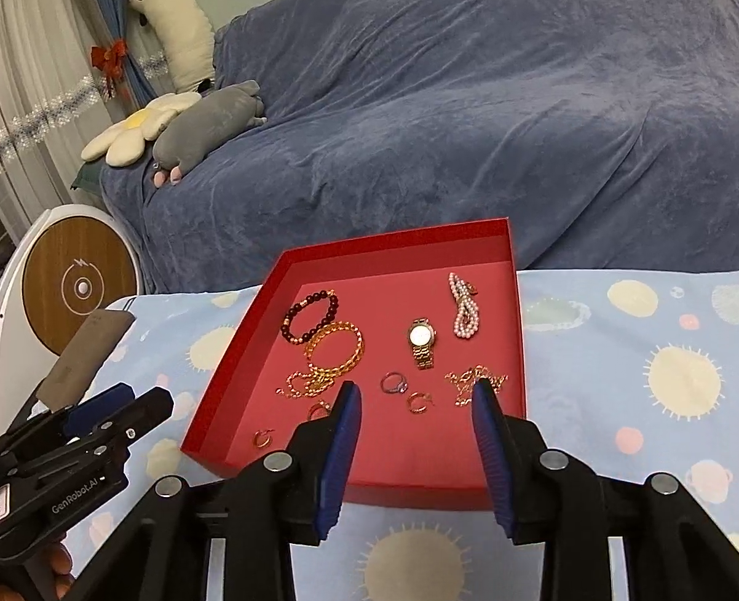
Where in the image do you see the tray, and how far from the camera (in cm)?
(390, 245), 36.9 cm

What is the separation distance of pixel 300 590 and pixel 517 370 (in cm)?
22.0

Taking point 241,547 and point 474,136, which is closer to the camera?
point 241,547

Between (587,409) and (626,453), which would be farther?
(587,409)

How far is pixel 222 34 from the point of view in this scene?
4.161 ft

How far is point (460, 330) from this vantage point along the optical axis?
0.30 meters

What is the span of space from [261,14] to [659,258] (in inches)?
62.58

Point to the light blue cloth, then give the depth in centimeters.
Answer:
[722,384], 18.0 centimeters

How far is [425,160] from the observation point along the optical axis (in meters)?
0.70

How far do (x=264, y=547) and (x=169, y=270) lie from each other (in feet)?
4.19

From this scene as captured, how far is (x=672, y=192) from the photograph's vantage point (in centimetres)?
52.8

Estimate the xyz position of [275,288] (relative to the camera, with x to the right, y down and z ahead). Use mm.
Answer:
(-99, -12, 387)

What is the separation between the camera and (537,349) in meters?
0.27

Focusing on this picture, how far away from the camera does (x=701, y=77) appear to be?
1.724ft

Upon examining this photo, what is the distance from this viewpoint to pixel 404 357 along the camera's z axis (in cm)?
30.9

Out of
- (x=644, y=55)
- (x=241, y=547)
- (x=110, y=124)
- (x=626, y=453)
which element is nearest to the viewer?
(x=241, y=547)

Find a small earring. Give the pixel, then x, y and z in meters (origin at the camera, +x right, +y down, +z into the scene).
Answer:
(418, 402), at (0.035, 0.076, 0.273)

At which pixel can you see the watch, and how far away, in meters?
(421, 344), 0.296 meters

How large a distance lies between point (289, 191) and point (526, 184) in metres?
0.52

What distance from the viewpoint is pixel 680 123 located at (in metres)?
0.48

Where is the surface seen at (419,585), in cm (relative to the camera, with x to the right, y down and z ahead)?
(2.4, 16.8, 17.6)
